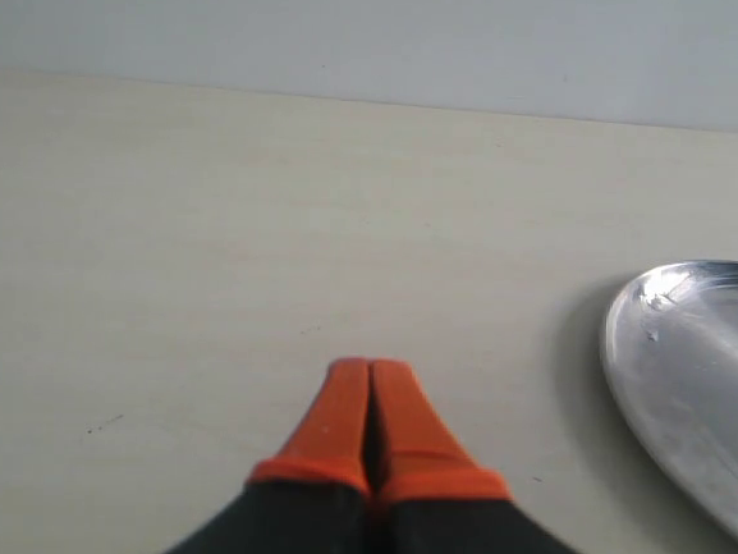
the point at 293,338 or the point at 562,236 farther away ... point at 562,236
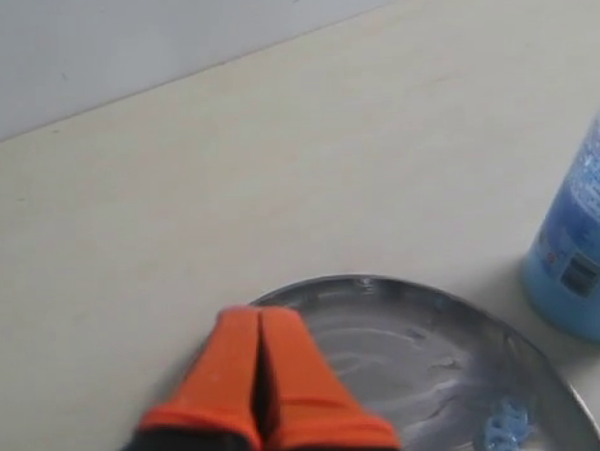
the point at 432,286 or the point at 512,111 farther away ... point at 512,111
